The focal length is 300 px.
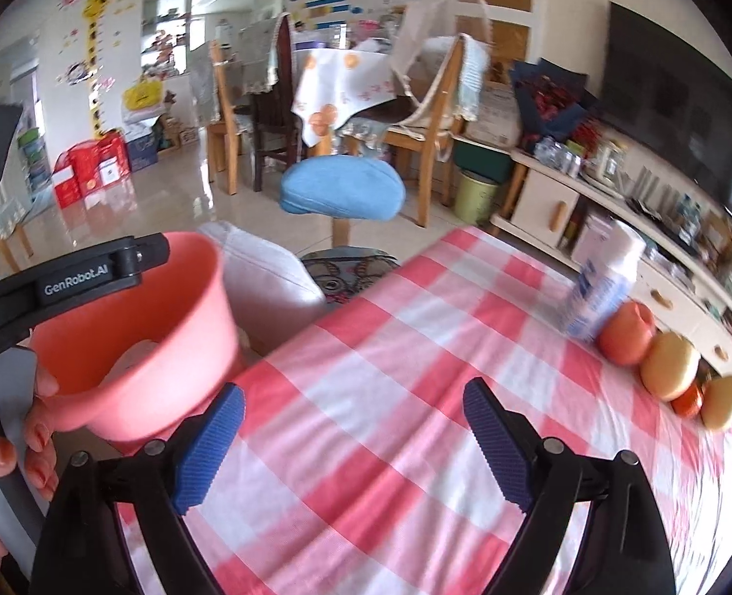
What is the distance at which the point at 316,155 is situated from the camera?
1.20 m

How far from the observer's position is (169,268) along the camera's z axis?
0.27 metres

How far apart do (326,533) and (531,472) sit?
5.37 inches

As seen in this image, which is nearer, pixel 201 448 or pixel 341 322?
pixel 201 448

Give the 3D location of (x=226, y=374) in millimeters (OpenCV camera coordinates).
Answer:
(-115, 63, 224)

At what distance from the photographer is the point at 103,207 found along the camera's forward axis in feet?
4.88

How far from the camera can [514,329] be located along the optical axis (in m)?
0.28

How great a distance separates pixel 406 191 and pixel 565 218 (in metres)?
0.91

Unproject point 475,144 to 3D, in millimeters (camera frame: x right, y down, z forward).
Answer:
(525, -722, 1227)

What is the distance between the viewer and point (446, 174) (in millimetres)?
1480

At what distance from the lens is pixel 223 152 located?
1.67 metres

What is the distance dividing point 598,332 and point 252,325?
405 mm

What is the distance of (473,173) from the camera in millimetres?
1333

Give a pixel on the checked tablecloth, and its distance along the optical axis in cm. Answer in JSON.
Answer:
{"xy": [407, 424], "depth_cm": 20.0}

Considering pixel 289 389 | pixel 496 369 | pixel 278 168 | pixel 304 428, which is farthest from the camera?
pixel 278 168

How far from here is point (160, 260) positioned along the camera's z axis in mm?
141

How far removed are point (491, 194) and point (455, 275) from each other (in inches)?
46.89

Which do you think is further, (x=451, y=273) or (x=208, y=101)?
(x=208, y=101)
